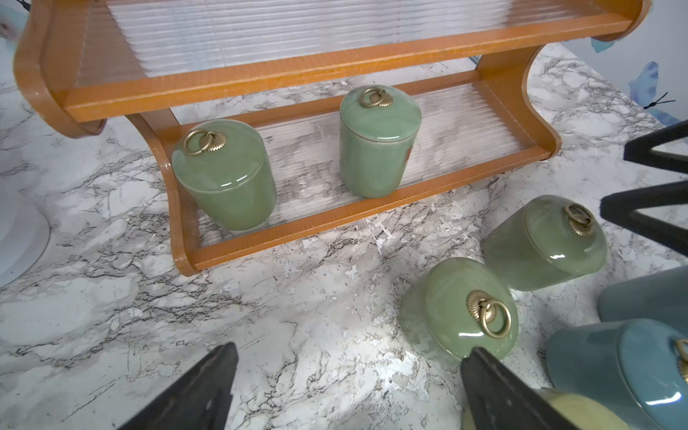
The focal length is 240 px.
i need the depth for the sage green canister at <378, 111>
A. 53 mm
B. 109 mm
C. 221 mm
C
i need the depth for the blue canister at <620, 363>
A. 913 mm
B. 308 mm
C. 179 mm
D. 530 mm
C
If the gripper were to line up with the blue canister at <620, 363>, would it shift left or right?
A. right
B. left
A
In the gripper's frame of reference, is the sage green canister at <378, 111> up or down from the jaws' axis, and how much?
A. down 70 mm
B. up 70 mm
B
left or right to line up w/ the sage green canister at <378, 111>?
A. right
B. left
A
